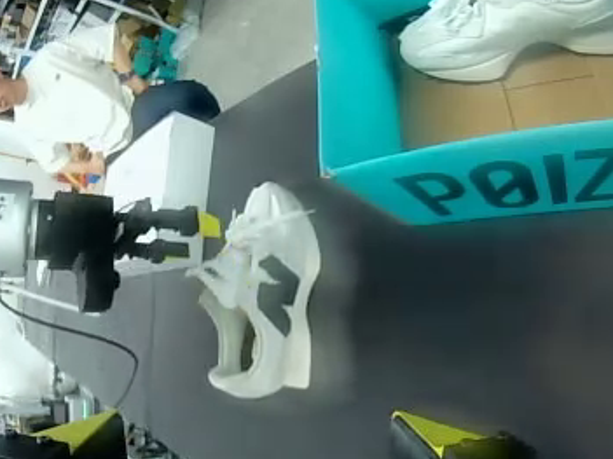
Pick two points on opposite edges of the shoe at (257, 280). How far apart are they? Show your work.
True size: about 23.1 cm
Edges: (244, 210), (278, 389)
Apparent size = sqrt((278 - 244)^2 + (389 - 210)^2) = 182 px
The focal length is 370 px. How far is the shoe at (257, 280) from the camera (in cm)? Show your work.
Depth = focal length * true size / apparent size = 370 * 23.1 / 182 = 47.0 cm
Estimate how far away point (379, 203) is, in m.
0.321
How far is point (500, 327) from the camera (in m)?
0.299
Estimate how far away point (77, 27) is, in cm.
254.1
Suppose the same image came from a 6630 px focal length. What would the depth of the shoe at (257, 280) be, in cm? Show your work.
Depth = focal length * true size / apparent size = 6630 * 23.1 / 182 = 841.5 cm
